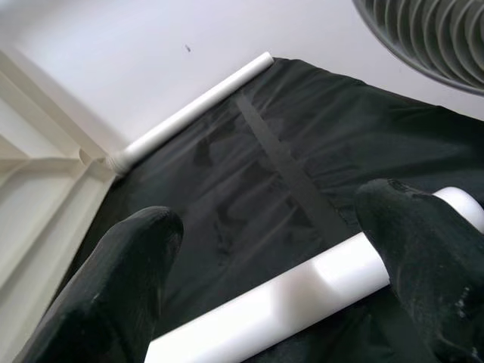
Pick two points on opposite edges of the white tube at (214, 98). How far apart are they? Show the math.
Physical span: about 38.2 cm
Edges: (111, 168), (273, 60)
Apparent span = sqrt((273 - 111)^2 + (168 - 60)^2) = 195 px
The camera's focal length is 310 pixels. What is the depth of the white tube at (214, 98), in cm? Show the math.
Distance = focal length * physical span / apparent span = 310 * 38.2 / 195 = 60.7 cm
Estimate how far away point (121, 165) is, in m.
0.608
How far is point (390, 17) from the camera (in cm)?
22.0
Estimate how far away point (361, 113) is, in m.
0.289
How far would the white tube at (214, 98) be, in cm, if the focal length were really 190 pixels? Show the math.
Distance = focal length * physical span / apparent span = 190 * 38.2 / 195 = 37.2 cm
